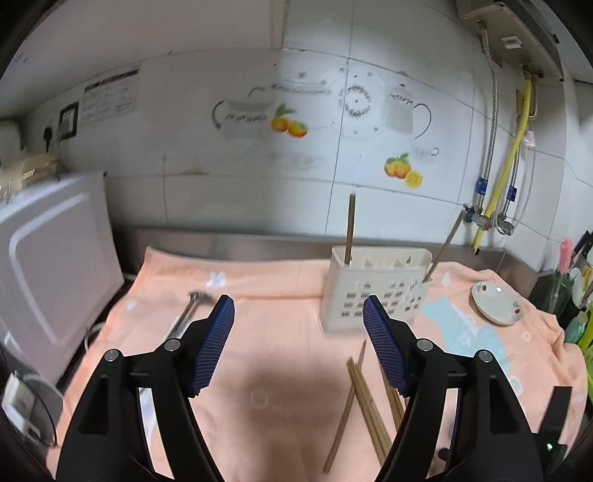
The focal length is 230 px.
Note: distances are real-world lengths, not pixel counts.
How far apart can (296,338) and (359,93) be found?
44.7 cm

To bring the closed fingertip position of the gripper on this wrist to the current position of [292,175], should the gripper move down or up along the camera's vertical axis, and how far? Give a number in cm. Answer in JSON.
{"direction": "up", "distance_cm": 15.2}

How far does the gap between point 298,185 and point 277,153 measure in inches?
2.87

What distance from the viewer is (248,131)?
0.364 meters

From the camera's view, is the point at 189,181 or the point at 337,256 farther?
the point at 189,181

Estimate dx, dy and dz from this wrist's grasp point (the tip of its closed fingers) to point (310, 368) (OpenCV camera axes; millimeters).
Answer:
(18, 155, 167)

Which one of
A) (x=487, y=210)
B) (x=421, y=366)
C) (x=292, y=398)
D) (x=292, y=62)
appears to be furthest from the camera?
(x=487, y=210)

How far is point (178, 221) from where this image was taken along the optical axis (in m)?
0.420

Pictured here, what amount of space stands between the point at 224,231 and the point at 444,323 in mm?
505

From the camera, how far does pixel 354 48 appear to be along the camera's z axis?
30.7 cm

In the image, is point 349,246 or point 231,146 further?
point 231,146

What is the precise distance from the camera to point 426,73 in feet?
1.081

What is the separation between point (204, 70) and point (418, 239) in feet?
1.908

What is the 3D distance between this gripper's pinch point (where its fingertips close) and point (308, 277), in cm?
31.1

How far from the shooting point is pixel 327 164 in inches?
15.92

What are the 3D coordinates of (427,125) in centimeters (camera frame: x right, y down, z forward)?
(27.1, -24.0, 38.1)

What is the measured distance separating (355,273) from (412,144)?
0.301 metres

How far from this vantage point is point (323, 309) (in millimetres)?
380

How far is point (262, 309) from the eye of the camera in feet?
1.322

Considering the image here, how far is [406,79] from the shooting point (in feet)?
1.106

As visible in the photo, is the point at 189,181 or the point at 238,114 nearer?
the point at 238,114

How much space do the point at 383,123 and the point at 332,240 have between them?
0.841 feet

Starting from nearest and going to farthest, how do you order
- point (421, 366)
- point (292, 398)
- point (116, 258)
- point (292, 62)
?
1. point (421, 366)
2. point (292, 398)
3. point (292, 62)
4. point (116, 258)

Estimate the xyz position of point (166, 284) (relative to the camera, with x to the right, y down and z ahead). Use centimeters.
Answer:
(-27.0, 9.2, 40.6)

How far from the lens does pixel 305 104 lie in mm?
353

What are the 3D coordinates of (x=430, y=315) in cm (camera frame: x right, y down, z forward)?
(29.1, 16.7, 42.5)

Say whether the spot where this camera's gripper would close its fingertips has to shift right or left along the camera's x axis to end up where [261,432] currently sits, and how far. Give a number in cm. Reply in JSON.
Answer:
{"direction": "left", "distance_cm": 4.3}
